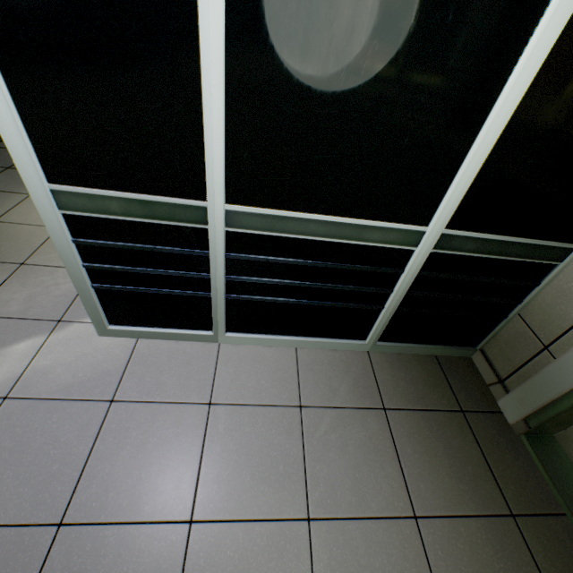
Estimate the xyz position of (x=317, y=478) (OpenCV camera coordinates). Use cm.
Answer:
(15, 92, 137)

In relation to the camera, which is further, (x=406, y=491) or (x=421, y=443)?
(x=421, y=443)

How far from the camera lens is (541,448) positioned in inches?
63.4

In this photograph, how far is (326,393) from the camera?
1.70m

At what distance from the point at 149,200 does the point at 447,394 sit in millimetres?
1996

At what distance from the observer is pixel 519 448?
1623mm

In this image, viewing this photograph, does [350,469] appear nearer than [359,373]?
Yes

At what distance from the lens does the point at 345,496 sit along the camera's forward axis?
1337 mm

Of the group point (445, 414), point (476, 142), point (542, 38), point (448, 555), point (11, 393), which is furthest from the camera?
point (445, 414)

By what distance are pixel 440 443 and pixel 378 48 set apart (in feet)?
6.02

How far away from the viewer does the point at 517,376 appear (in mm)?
1721

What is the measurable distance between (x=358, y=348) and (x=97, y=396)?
1.56m

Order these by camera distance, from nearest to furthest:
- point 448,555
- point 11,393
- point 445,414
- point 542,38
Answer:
point 542,38, point 448,555, point 11,393, point 445,414

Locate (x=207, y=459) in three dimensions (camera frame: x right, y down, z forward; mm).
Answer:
(-378, 826, 1365)

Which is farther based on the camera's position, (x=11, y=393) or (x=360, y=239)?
(x=11, y=393)

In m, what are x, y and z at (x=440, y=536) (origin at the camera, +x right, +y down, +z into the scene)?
(0.69, 1.12, 1.28)

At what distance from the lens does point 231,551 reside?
1146mm

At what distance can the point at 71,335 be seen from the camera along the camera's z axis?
68.5 inches

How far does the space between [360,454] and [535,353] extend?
115cm

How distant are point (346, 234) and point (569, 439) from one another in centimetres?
186

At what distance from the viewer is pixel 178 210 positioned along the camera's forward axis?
123cm

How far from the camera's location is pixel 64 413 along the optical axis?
4.67 ft

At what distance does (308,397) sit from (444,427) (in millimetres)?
801
